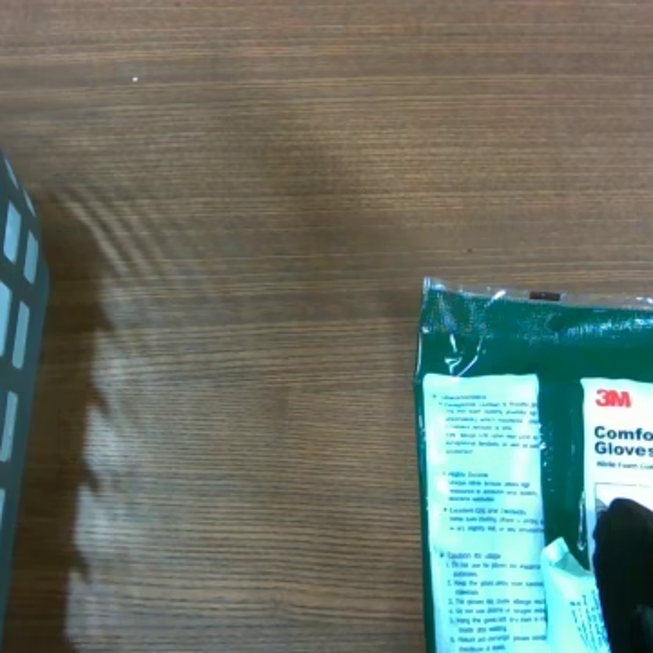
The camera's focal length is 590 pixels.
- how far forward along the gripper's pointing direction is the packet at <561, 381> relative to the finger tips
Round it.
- 16 cm
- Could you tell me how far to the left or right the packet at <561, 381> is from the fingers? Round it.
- 12 cm to the right
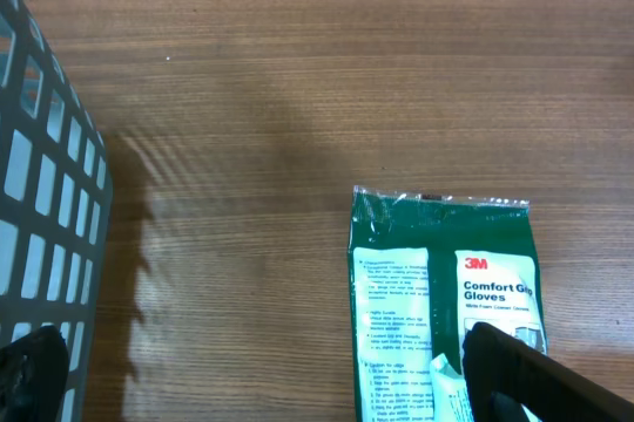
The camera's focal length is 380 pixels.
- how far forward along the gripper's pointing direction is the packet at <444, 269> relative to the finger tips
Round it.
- 15 cm
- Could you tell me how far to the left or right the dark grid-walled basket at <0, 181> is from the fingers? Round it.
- 10 cm to the left
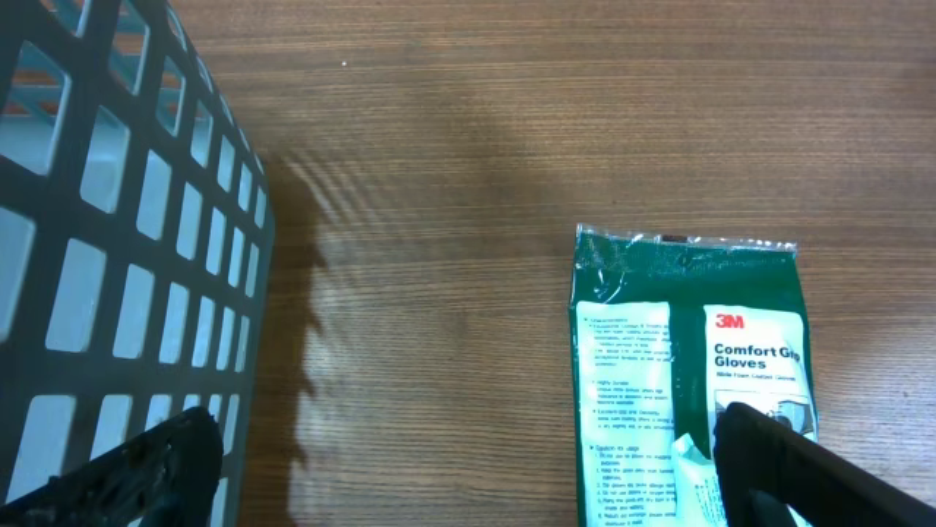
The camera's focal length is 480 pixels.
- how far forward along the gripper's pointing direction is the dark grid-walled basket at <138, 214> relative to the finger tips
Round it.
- 6 cm
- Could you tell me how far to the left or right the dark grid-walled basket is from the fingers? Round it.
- 10 cm to the left
